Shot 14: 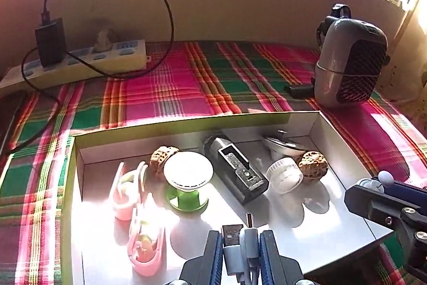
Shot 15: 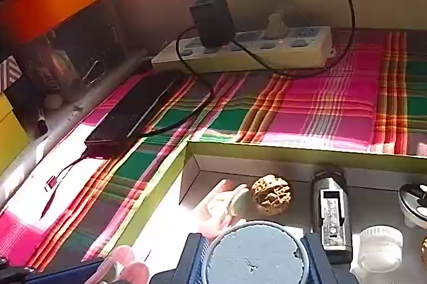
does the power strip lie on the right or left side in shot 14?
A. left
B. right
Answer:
A
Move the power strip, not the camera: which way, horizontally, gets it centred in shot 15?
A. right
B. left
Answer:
B
